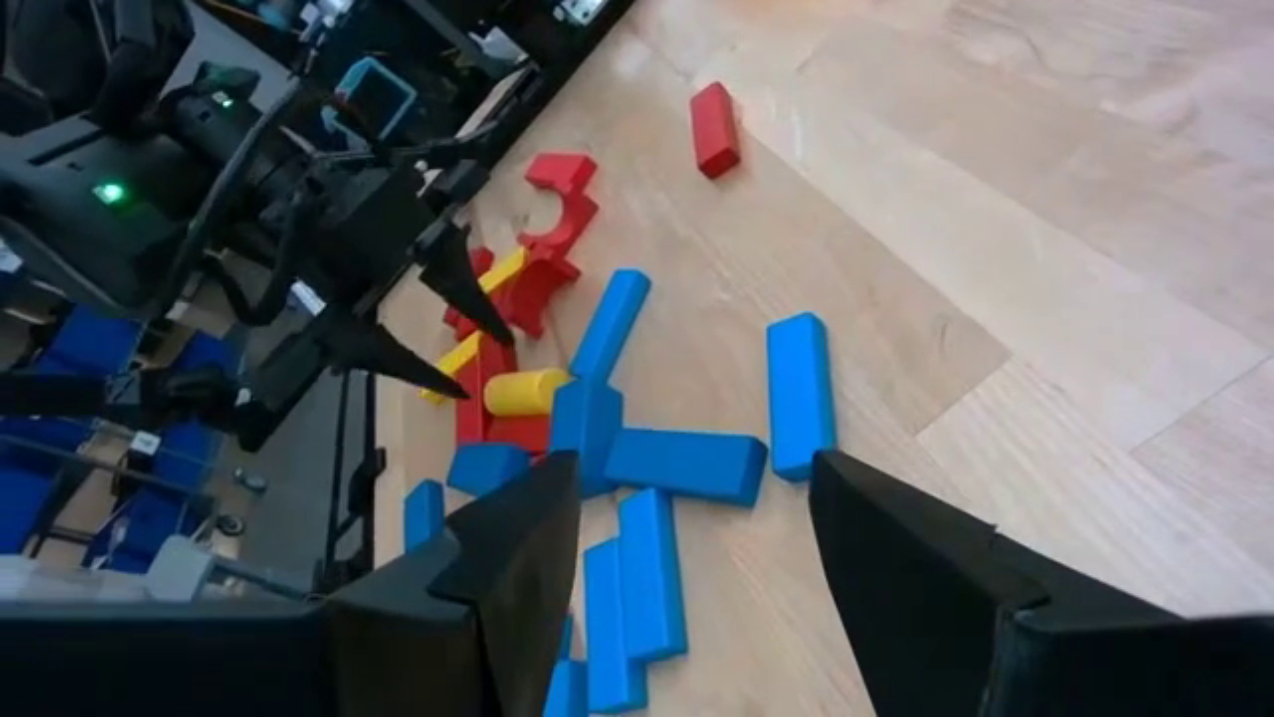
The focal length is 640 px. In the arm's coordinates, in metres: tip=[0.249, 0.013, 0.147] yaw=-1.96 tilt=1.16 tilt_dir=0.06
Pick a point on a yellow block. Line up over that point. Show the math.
Yellow block: at (520, 391)
Going straight down, the gripper lands at: (1021, 628)
Gap right in the picture: about -0.234 m
Gap up in the picture: about 0.173 m
Picture right, in the arm's axes = (cos(yaw), sin(yaw)) = (cos(-1.96), sin(-1.96)) = (-0.379, -0.925)
Picture up, in the arm's axes = (-sin(yaw), cos(yaw)) = (0.925, -0.379)
Move = gap right * picture right + gap up * picture up = -0.234 * (-0.379, -0.925) + 0.173 * (0.925, -0.379) = (0.249, 0.151) m
Goal = tip + move = (0.249, 0.013) + (0.249, 0.151) = (0.498, 0.164) m
Distance to move = sqrt(0.249^2 + 0.151^2) = 0.291 m
Lined up before the move (within 0.02 m)? 0.291 >= 0.02, so no
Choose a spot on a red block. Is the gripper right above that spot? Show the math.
Red block: at (713, 126)
Going straight down, the gripper lands at: (1021, 628)
Gap right in the picture: about -0.081 m
Gap up in the picture: about 0.319 m
Picture right, in the arm's axes = (cos(yaw), sin(yaw)) = (cos(-1.96), sin(-1.96)) = (-0.379, -0.925)
Picture up, in the arm's axes = (-sin(yaw), cos(yaw)) = (0.925, -0.379)
Move = gap right * picture right + gap up * picture up = -0.081 * (-0.379, -0.925) + 0.319 * (0.925, -0.379) = (0.326, -0.046) m
Goal = tip + move = (0.249, 0.013) + (0.326, -0.046) = (0.575, -0.033) m
Distance to move = sqrt(0.326^2 + (-0.046)^2) = 0.329 m
Lined up (within 0.02 m)? 0.329 >= 0.02, so no
